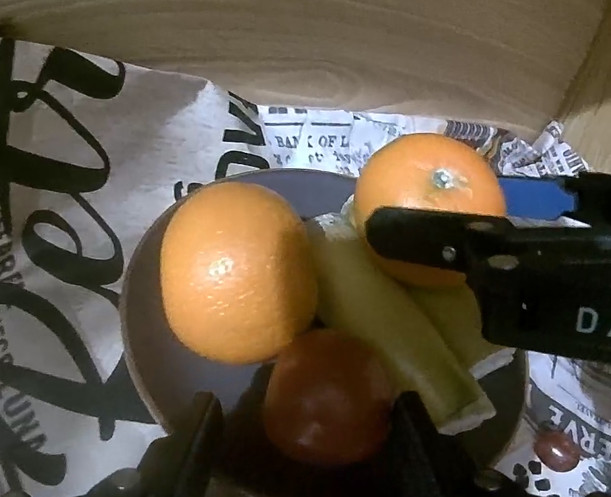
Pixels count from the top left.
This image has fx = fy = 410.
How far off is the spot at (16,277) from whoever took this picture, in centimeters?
roughly 16.4 centimeters

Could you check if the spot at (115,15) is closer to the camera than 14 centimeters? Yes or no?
no

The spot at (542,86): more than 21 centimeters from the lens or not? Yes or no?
yes

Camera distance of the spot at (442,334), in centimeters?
roughly 15.6 centimeters

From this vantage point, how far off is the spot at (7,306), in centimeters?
roughly 15.5 centimeters

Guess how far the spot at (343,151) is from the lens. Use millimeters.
roughly 312 millimeters

